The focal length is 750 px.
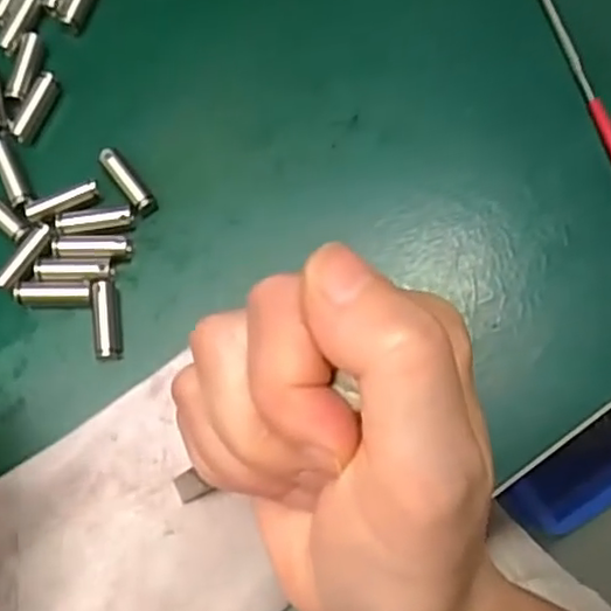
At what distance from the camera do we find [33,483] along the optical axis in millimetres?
230

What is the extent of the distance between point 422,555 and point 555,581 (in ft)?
1.095

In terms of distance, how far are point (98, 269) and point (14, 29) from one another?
9.6 cm

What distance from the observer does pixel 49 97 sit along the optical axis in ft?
0.865

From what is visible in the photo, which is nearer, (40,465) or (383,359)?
(383,359)

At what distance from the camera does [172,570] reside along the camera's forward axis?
8.68 inches

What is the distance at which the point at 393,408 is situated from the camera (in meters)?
0.133

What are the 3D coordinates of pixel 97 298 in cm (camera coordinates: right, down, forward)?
(-6.7, -0.2, 24.2)

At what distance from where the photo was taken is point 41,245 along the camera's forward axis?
0.807 feet

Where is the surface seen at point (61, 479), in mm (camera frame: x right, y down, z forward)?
(-76, 54, 230)

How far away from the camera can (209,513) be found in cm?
22.7

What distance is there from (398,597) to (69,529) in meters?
0.124

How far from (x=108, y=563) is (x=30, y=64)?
0.560 ft

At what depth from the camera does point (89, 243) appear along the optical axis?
0.246 metres

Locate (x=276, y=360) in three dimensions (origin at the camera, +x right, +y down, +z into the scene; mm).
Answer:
(-6, 11, 146)

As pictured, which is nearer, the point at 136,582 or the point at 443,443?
the point at 443,443

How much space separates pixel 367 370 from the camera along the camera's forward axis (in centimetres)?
13.4

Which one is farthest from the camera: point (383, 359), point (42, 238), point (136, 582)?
point (42, 238)

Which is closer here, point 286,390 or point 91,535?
point 286,390

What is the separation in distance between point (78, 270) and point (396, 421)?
147mm

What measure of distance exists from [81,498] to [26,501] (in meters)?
0.017

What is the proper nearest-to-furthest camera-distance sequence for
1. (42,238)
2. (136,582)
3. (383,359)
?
(383,359), (136,582), (42,238)

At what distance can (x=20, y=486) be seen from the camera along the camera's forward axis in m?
0.229
